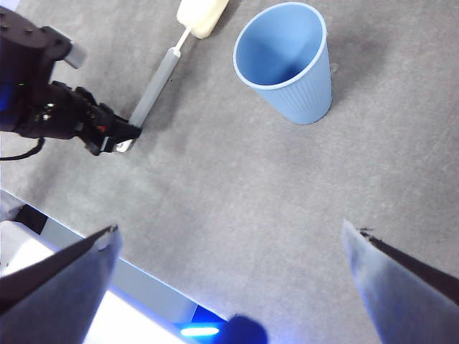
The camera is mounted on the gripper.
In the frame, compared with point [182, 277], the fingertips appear higher.
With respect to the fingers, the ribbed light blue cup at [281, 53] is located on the right.
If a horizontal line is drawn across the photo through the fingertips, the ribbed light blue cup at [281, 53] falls above it.
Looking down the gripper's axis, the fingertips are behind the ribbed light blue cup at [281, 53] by 25.0cm.
